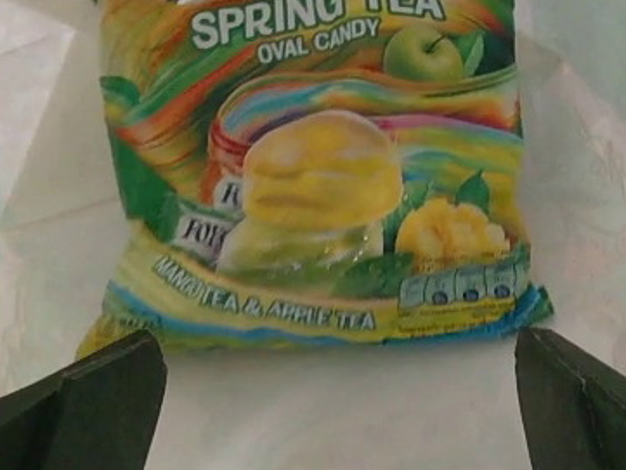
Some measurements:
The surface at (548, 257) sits 0.21 m from the camera.
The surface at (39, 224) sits 0.24 m from the camera.
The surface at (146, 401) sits 0.14 m from the camera.
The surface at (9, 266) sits 0.23 m from the camera.
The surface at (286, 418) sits 0.20 m from the camera.
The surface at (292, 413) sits 0.20 m from the camera.
